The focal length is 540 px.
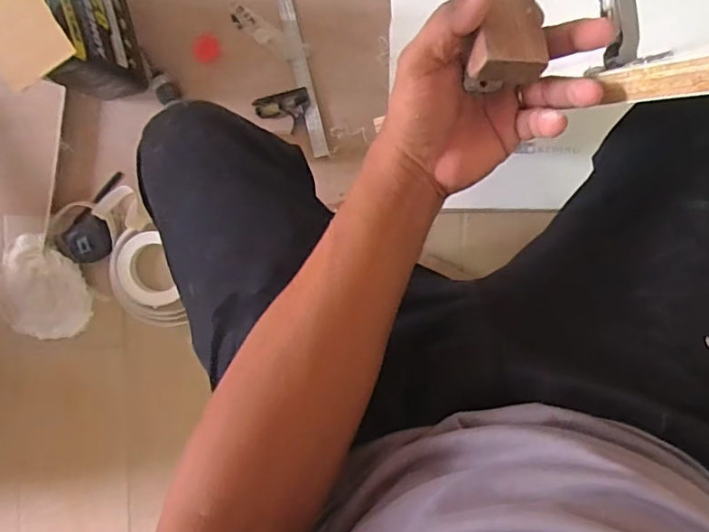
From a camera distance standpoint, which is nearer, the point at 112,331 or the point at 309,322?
the point at 309,322

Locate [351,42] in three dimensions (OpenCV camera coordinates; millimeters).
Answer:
(-1, -385, 916)

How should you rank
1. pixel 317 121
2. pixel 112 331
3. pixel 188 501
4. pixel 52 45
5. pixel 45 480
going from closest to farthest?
pixel 188 501 → pixel 52 45 → pixel 317 121 → pixel 112 331 → pixel 45 480

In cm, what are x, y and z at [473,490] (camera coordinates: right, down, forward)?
(6.4, 11.8, 28.0)

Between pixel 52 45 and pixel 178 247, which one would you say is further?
pixel 52 45

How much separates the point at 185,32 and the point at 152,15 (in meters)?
0.056

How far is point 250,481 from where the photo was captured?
289mm

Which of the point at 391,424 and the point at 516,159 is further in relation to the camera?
the point at 516,159

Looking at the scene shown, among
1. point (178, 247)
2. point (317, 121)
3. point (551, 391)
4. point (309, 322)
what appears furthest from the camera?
point (317, 121)

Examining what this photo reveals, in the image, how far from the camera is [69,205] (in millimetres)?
972

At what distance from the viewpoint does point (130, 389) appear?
110.7cm

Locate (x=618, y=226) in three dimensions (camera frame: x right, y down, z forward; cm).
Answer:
(22.0, -3.3, 42.3)

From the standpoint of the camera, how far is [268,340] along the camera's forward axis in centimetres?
31.7

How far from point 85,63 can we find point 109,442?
773mm

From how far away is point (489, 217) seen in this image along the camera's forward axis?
0.956 metres

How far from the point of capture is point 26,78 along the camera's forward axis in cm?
72.8

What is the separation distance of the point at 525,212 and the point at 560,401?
64.7cm

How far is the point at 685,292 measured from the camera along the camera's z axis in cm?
39.6

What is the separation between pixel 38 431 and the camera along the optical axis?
1179 mm

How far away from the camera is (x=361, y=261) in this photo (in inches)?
13.28

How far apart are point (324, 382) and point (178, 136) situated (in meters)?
0.304

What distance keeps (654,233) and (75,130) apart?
92.0 cm

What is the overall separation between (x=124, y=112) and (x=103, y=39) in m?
0.160
